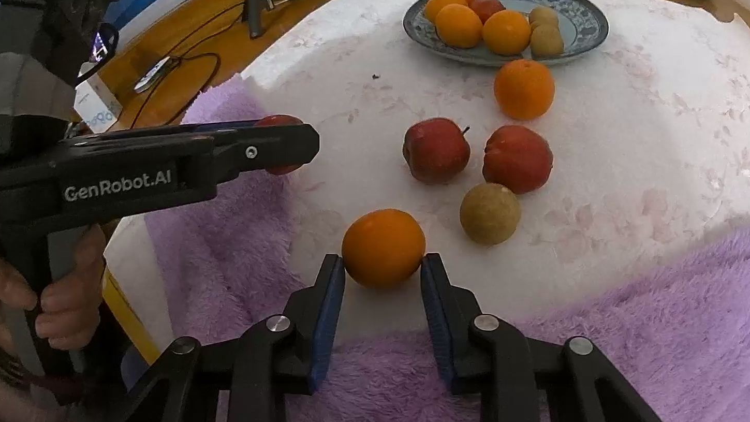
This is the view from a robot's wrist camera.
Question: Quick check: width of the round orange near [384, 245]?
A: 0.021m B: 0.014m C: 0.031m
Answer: C

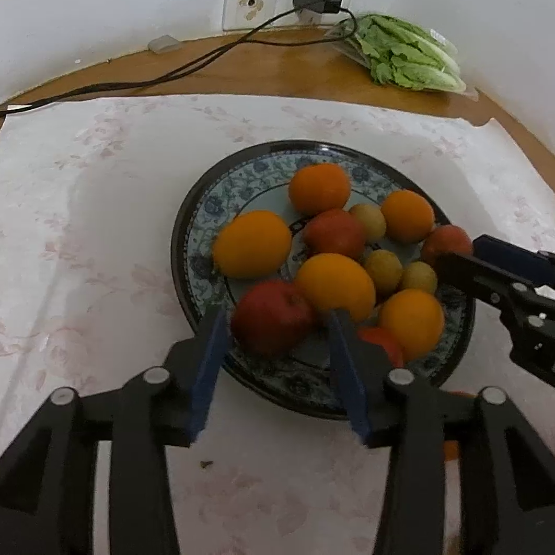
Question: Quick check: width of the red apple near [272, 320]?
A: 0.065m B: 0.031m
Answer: B

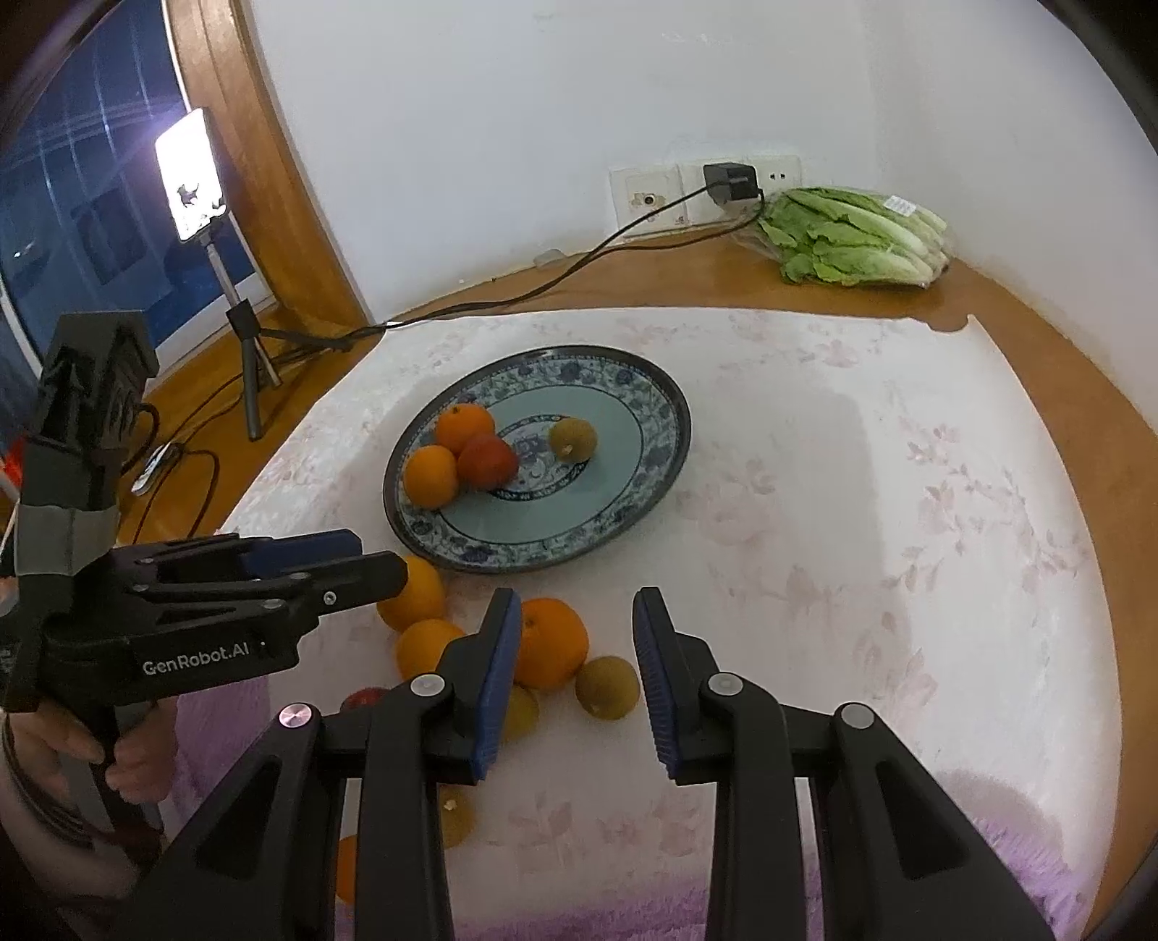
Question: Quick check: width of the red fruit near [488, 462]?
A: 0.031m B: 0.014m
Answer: A

